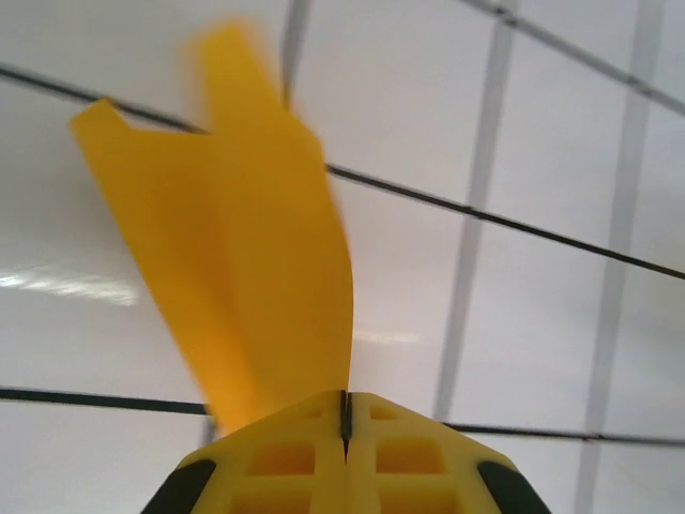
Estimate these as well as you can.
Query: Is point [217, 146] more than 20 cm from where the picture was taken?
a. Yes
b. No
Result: b.
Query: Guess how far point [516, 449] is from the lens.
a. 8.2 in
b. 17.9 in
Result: a.
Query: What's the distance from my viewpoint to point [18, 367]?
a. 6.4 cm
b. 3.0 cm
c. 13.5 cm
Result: c.
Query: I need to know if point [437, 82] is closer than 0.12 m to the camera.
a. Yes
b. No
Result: b.
